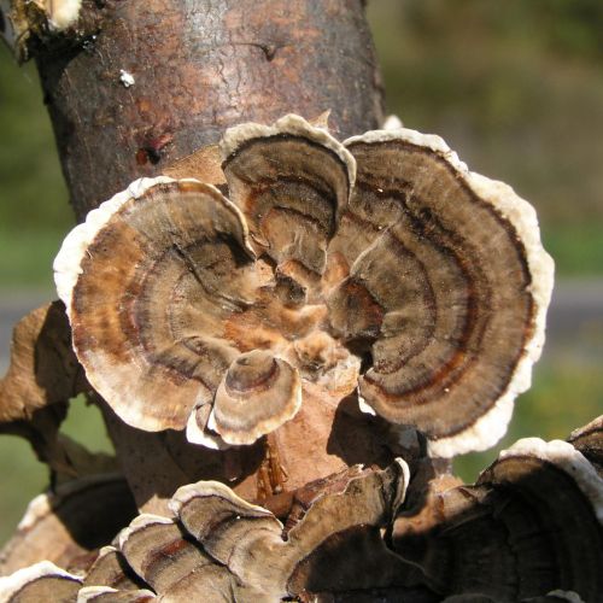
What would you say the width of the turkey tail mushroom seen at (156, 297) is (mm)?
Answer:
Around 40 mm.
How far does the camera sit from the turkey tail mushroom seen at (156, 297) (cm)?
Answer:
Around 21.2 cm.
